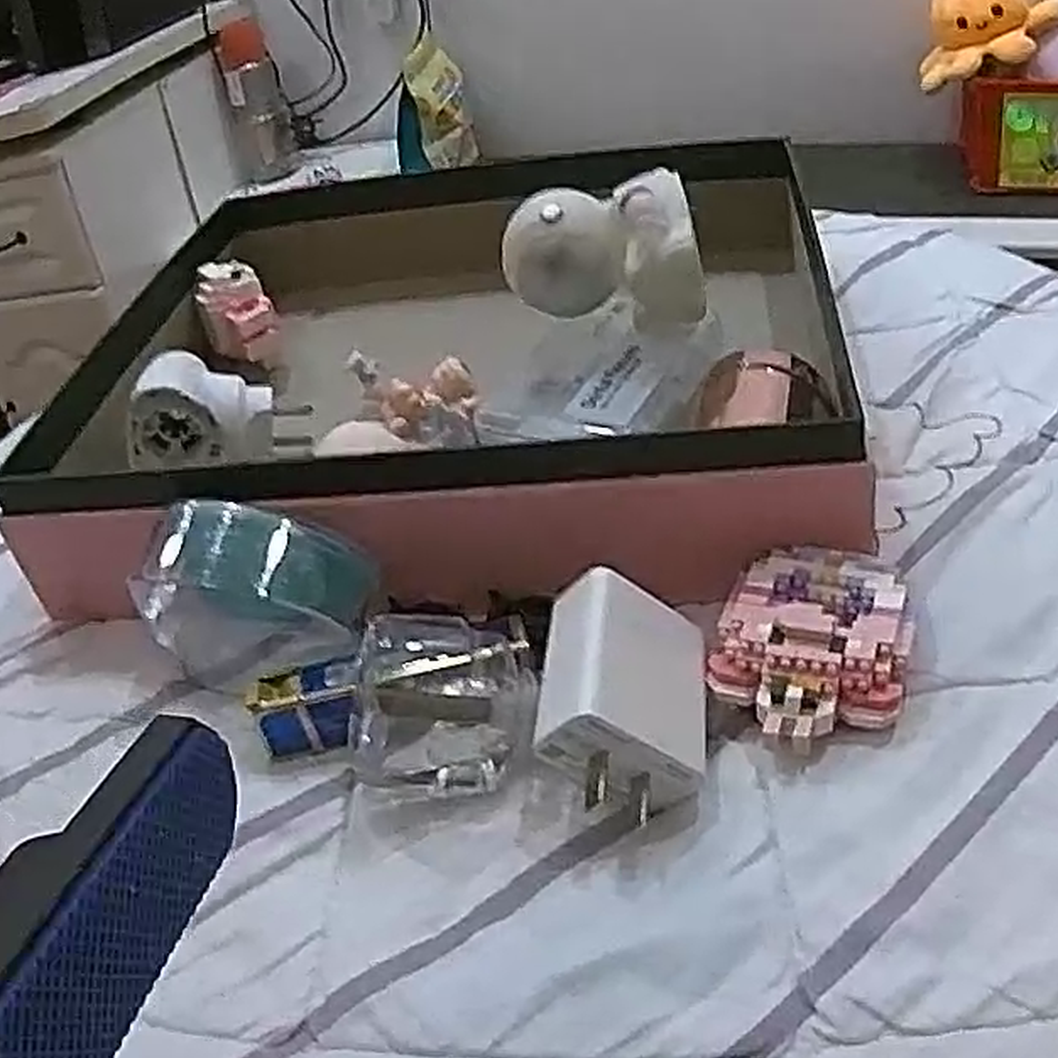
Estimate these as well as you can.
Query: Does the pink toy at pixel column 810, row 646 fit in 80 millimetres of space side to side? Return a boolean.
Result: True
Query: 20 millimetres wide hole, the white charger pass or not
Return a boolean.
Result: False
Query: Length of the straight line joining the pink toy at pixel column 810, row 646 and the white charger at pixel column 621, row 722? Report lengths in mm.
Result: 54
